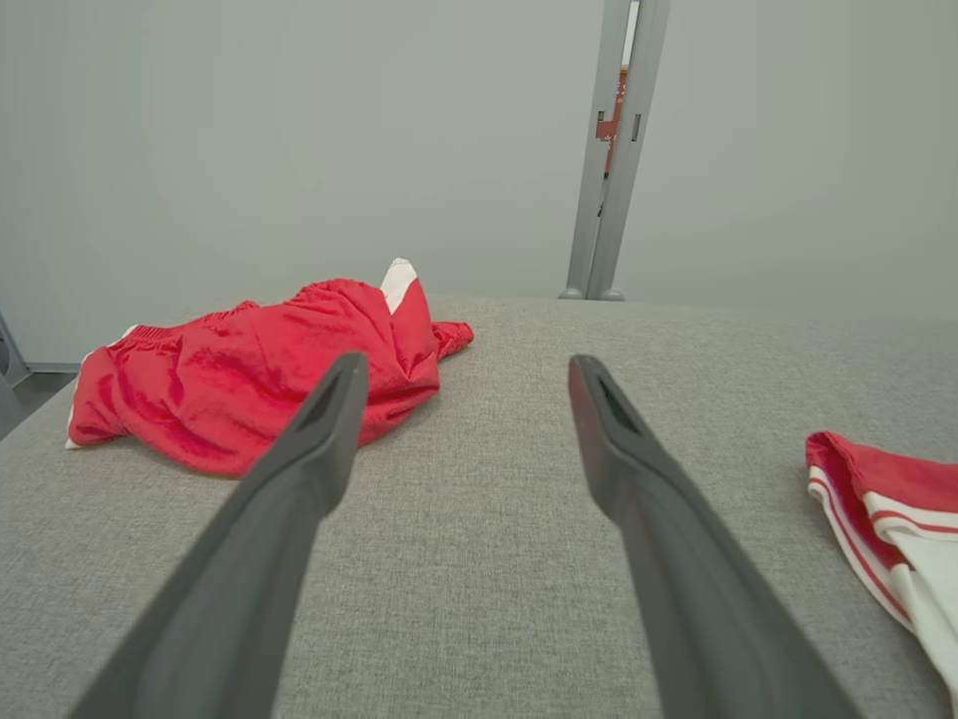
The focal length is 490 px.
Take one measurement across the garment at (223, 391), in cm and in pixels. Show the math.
Real size ≈ 25.5 cm
Opposite edges: (68, 431), (470, 329)
Size in the image = sqrt((470 - 68)^2 + (431 - 329)^2) = 415 px
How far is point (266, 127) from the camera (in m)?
0.667
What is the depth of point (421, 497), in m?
0.243
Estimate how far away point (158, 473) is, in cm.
25.9
